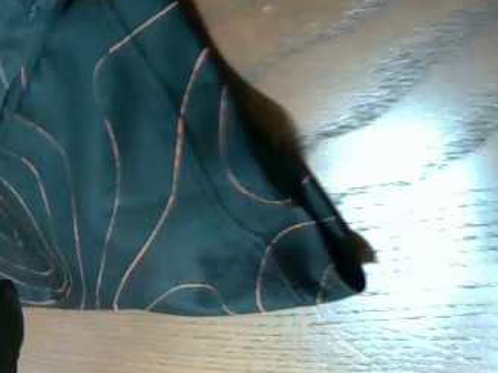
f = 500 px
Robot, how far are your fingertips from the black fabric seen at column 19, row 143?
12.0cm from the fingertips.
